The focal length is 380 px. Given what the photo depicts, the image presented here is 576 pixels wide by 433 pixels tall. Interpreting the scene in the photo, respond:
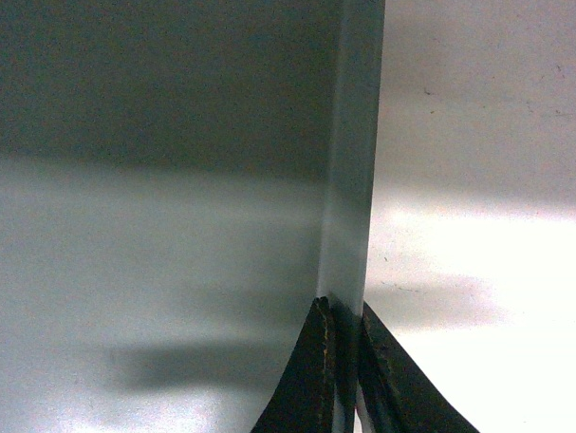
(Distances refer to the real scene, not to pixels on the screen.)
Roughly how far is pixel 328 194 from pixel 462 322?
5.8cm

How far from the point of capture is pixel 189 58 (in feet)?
0.38

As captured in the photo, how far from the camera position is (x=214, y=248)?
107mm

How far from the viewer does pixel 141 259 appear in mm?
107

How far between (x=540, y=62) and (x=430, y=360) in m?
0.11

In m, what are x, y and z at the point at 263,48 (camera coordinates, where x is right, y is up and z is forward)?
(-0.007, 0.050, 0.115)

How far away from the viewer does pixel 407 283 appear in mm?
115

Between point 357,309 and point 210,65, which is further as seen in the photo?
point 210,65

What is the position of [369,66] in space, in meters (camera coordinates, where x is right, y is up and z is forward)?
(0.024, 0.043, 0.109)

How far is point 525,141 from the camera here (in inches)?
4.87

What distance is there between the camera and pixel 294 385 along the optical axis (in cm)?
6.7

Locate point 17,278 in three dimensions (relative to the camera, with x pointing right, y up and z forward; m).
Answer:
(-0.075, -0.017, 0.107)

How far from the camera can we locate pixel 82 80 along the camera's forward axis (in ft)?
0.38

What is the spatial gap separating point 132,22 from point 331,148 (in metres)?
0.07

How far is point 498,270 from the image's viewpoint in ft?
0.38

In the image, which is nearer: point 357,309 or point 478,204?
point 357,309

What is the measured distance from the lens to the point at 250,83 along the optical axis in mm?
114

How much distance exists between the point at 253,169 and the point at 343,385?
0.06 meters

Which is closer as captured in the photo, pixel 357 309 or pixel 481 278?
pixel 357 309

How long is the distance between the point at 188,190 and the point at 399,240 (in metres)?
0.07

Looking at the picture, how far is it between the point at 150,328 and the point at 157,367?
0.01 metres
